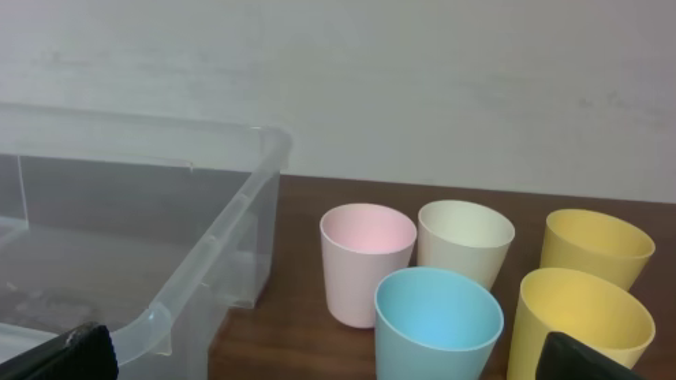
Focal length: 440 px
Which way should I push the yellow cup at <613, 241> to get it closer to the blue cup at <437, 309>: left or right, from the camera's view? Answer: Left
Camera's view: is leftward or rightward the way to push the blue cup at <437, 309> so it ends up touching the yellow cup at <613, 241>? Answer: Rightward
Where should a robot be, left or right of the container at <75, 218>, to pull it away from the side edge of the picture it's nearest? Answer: Right
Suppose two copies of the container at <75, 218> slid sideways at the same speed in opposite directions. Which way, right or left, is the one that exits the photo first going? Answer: Left
